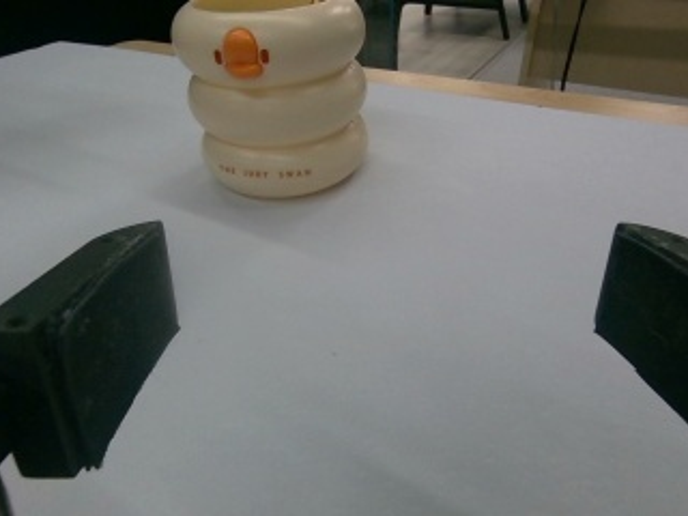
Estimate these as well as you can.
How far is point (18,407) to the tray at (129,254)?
Not in the image

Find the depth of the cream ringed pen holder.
Approximately 23.5 centimeters

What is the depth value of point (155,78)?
Approximately 48.3 centimeters

